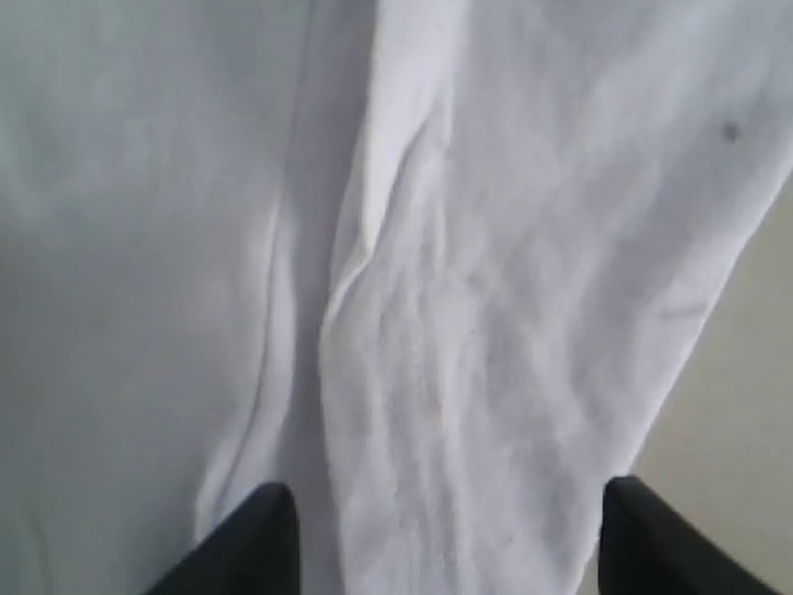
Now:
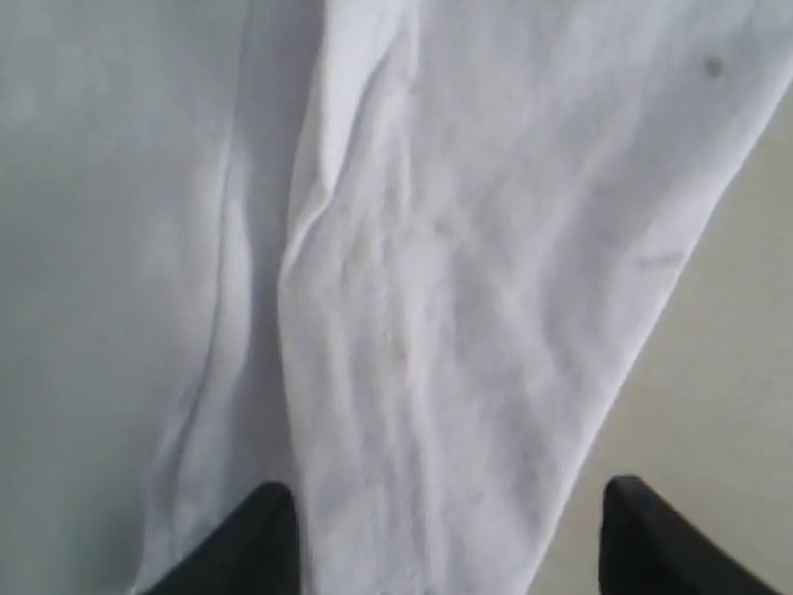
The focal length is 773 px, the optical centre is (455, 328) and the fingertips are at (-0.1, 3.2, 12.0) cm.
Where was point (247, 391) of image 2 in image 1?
[291, 434]
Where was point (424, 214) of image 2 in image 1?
[457, 269]
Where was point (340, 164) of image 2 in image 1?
[380, 224]
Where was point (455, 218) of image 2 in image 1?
[487, 272]
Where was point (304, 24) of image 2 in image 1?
[348, 99]
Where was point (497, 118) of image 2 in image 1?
[526, 180]
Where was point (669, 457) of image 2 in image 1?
[700, 500]
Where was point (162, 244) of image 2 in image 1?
[215, 299]
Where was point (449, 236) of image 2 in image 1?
[481, 290]
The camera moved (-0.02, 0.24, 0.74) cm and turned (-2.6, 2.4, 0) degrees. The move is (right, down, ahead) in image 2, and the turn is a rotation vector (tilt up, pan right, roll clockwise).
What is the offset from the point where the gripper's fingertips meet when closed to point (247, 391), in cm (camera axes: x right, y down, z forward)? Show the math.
Same point in image 1: (291, 434)
Lens distortion: small, but the point shifts too little to triangulate reliably
Estimated depth ≈ 13.2 cm
Right of the camera = (x - centre x) × depth / focal length = (247 - 455) × 13.2 / 773 = -3.6 cm
Down from the camera = (y - centre y) × depth / focal length = (391 - 328) × 13.2 / 773 = 1.1 cm
From the fingertips = (right, down, depth) - fingertips = (-3.6, 1.1, 13.2) - (-0.1, 3.2, 12.0) = (-3.5, -2.1, 1.2) cm
Between the fingers? no
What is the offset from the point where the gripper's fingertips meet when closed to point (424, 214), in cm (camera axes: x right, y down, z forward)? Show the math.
Same point in image 1: (457, 269)
Lens distortion: small
With the camera's turn undone = (457, 269) rotated by (2.6, -2.4, 0) degrees = (425, 234)
Disparity in y = 234 - 214 = 20 px
Pixels from centre = 234 - 328 = -94 px
Depth = (focal length × move down - pixels from centre × move ahead) / disparity = (773 × 0.24 - (-94) × 0.74) / 20 = (185.52 - (-69.56)) / 20 = 255.08 / 20 = 12.8 cm
Right of the camera = (x - centre x) × depth / focal length = (424 - 455) × 12.8 / 773 = -0.5 cm
Down from the camera = (y - centre y) × depth / focal length = (214 - 328) × 12.8 / 773 = -1.9 cm
From the fingertips = (right, down, depth) - fingertips = (-0.5, -1.9, 12.8) - (-0.1, 3.2, 12.0) = (-0.4, -5.1, 0.8) cm
Between the fingers? no
